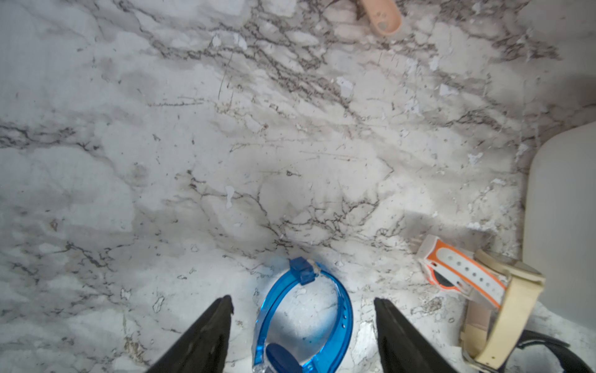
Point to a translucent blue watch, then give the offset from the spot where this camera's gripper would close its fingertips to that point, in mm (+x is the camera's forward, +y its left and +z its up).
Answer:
(342, 309), offset (58, -31, -31)

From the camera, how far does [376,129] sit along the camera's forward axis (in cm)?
17.2

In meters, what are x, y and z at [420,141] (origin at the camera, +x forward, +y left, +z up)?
(0.175, -0.100, 0.038)

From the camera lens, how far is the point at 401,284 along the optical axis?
0.167m

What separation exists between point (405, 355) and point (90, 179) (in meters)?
0.209

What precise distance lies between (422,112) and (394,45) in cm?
5.9

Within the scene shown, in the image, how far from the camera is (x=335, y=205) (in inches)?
6.51

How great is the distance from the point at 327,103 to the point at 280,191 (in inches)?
3.02

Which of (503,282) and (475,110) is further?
(475,110)

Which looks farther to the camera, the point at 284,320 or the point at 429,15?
the point at 429,15

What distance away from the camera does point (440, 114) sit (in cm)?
17.8

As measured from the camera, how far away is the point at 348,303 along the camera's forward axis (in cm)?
14.5

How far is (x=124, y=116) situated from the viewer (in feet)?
0.505

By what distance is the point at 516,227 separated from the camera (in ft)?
0.586

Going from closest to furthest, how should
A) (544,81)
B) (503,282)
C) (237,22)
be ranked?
(503,282), (237,22), (544,81)

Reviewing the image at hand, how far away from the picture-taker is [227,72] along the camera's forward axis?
0.536 ft

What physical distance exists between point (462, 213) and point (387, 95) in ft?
0.366

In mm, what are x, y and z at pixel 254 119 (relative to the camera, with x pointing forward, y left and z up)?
(163, 36, 52)
